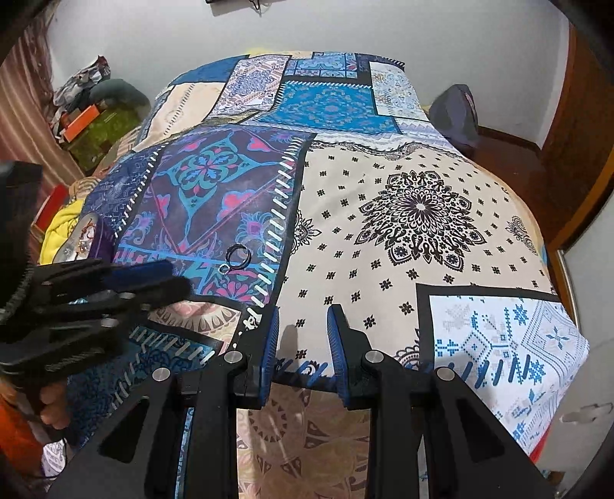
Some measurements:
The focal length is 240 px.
<question>What's the distance from my viewpoint to the bedspread @ 422,215?</question>
<answer>145 millimeters</answer>
<question>Could you estimate how far the spot at pixel 164,100 is from the camera?</question>
<answer>490 millimeters</answer>
<question>From this vantage point, how far off is the spot at pixel 213,370?</question>
<answer>68 millimeters</answer>
<question>What is the depth value of the spot at pixel 447,88?</question>
<answer>961 millimeters</answer>
<question>What's the depth to the spot at pixel 348,446?</question>
<answer>81 millimeters</answer>
<question>Between the spot at pixel 327,141 and the spot at pixel 190,212, what's closest to the camera?</question>
<answer>The spot at pixel 190,212</answer>
